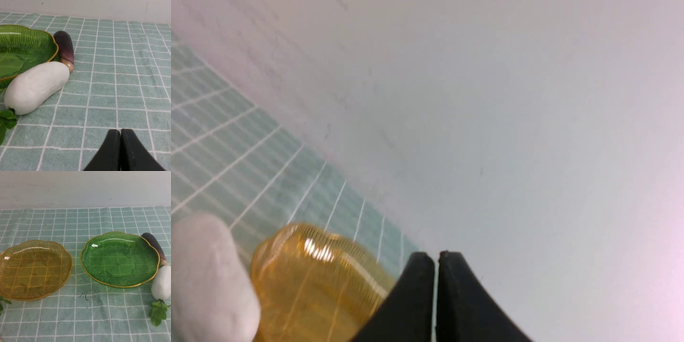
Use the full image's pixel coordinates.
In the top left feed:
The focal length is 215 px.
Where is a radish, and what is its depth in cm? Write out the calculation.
Pixel: (36, 86)
Endpoints: (24, 71), (46, 99)
Span in the image = √((46 − 24)² + (99 − 71)²) = 36 px
Real span ≈ 5.2 cm
Depth = focal length × real span / span in the image = 215 × 5.2 / 36 = 31.1 cm
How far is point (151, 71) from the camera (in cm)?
47.0
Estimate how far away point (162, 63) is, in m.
0.51
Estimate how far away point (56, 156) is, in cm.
27.2
